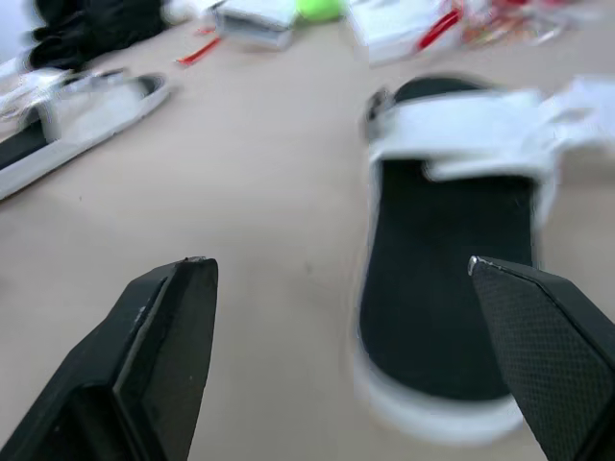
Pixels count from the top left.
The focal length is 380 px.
Measure how far the spot at 521,296 and the spot at 80,135 are from each other. (Unit: millimetres) Answer in JSON.
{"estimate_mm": 416}
Give me the depth of the spot at 479,225. (Unit: millimetres) Answer in JSON.
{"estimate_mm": 165}
How far into the scene is the spot at 546,370, counting from the camera? (Unit: millimetres) Answer in JSON.
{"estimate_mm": 70}
